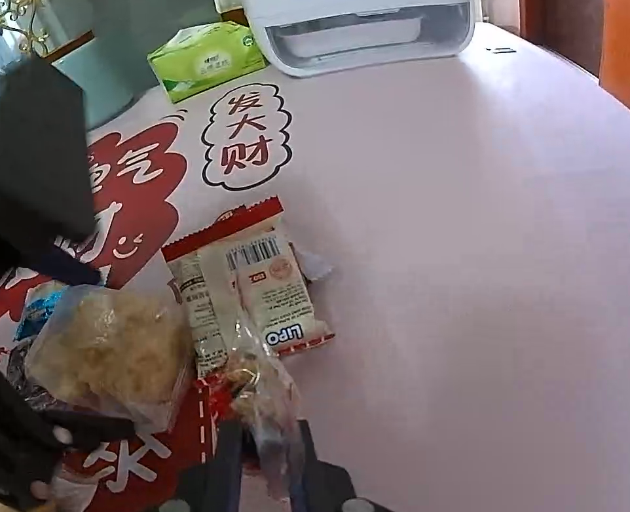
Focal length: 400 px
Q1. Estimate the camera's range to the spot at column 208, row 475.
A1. roughly 0.081m

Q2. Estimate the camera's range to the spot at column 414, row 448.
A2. roughly 0.147m

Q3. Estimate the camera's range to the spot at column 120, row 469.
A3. roughly 0.157m

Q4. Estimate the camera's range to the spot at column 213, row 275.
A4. roughly 0.187m

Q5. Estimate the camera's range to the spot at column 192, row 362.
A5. roughly 0.183m

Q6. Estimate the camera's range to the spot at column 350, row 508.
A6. roughly 0.071m

